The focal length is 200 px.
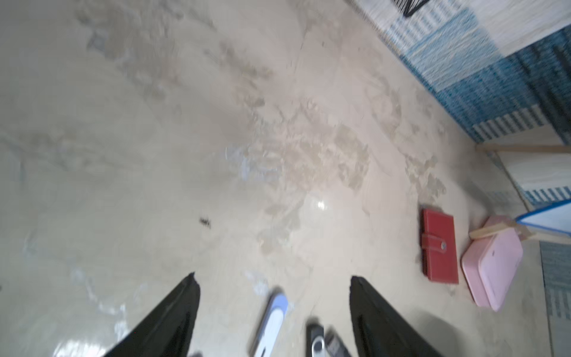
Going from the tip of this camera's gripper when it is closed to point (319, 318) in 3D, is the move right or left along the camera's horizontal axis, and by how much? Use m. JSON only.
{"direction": "right", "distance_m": 0.045}

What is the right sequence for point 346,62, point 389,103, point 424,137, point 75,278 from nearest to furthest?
point 75,278 < point 346,62 < point 389,103 < point 424,137

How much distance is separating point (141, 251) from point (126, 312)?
4.2 cm

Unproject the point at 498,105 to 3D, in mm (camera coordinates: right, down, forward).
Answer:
(488, -143, 444)

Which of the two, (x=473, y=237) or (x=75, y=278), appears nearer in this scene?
(x=75, y=278)

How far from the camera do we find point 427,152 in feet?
1.307

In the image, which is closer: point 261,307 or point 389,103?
point 261,307

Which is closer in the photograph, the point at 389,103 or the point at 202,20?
the point at 202,20

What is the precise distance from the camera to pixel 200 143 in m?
0.208

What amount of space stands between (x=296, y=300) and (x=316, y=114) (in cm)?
22.5

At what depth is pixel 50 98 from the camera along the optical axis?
0.163m

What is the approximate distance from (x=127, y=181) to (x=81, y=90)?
0.084 metres

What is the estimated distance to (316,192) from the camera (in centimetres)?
26.0

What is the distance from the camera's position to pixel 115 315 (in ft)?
0.500

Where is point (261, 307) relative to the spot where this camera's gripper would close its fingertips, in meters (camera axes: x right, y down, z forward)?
(-0.018, 0.075, 0.106)

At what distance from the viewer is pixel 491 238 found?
1.243 feet

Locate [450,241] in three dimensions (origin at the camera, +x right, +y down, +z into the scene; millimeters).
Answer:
(289, 105, 336)

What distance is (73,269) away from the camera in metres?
0.148

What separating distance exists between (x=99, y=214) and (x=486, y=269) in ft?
1.791

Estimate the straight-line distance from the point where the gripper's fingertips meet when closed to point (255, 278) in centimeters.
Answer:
12.2

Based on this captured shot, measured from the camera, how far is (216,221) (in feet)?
0.654

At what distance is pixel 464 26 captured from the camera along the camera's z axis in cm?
36.7

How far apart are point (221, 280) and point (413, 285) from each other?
0.288 metres

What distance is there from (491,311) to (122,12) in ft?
2.333

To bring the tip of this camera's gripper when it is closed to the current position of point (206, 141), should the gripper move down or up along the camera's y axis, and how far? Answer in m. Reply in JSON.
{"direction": "up", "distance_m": 0.083}

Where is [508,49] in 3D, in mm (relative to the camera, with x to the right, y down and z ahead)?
(425, -216, 369)

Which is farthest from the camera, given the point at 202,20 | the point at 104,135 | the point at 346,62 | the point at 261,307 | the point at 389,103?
the point at 389,103
